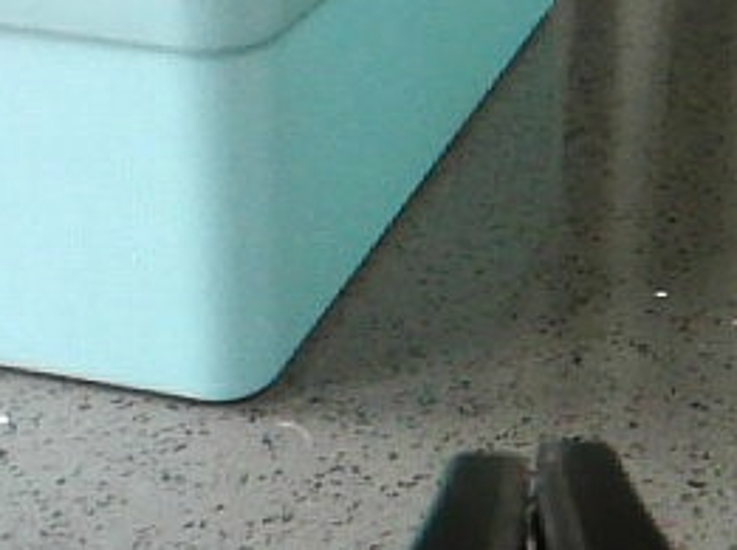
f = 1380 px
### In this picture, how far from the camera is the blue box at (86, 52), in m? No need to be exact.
0.28m

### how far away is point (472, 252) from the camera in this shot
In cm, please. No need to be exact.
38cm

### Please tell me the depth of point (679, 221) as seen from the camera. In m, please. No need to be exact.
0.39m

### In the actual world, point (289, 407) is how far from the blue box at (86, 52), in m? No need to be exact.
0.09m

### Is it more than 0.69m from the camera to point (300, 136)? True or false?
False

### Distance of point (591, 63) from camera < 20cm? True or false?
False

